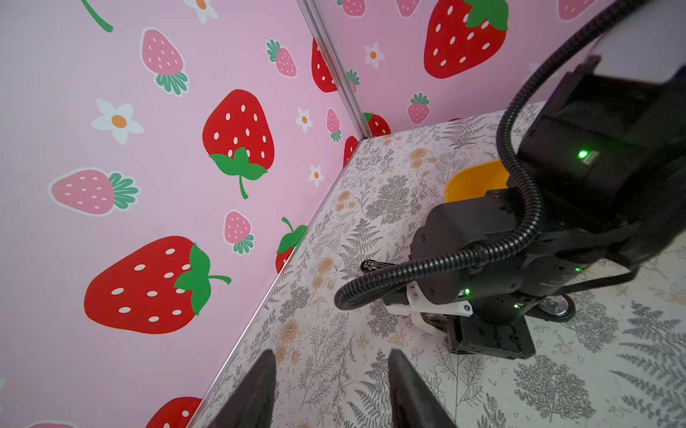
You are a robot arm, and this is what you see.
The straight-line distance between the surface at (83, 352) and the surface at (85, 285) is 0.099 m.
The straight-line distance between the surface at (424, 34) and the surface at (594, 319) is 0.626 m.
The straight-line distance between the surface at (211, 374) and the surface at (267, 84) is 0.634 m.
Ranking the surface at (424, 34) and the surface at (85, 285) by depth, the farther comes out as the surface at (424, 34).
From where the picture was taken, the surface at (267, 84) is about 0.589 m away.
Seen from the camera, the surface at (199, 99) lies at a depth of 0.477 m.
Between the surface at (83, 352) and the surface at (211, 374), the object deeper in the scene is the surface at (211, 374).
